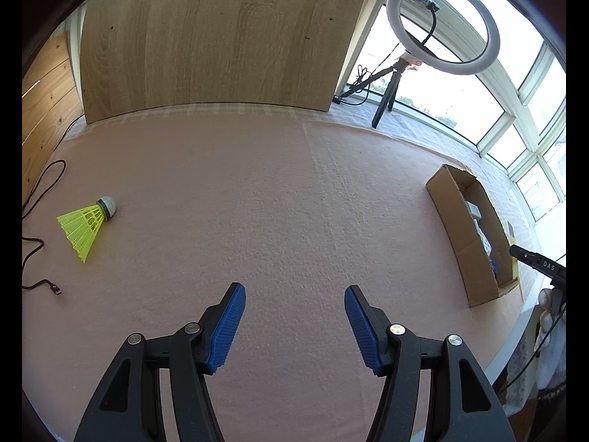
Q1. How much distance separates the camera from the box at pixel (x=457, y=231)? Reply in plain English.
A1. The scene depth at the box at pixel (x=457, y=231) is 0.281 m.

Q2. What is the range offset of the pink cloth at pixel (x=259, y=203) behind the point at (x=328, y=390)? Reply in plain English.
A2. The depth of the pink cloth at pixel (x=259, y=203) exceeds that of the point at (x=328, y=390) by 0.081 m.

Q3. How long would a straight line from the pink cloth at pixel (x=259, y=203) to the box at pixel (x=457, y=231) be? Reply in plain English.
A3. In the real scene, the pink cloth at pixel (x=259, y=203) and the box at pixel (x=457, y=231) are separated by 0.323 m, point to point.

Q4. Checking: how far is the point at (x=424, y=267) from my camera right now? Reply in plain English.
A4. The estimated depth of the point at (x=424, y=267) from the camera is 0.253 m.

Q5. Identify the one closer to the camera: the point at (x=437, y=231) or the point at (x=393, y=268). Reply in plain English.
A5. Comparing the point at (x=437, y=231) with the point at (x=393, y=268), the nearer to the camera is the point at (x=393, y=268).

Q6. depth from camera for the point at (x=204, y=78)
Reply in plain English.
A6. The image puts the point at (x=204, y=78) at a depth of 0.279 m.

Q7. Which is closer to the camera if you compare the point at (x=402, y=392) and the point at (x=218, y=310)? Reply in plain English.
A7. Comparing how far the point at (x=402, y=392) and the point at (x=218, y=310) are from the camera, the nearer is the point at (x=402, y=392).

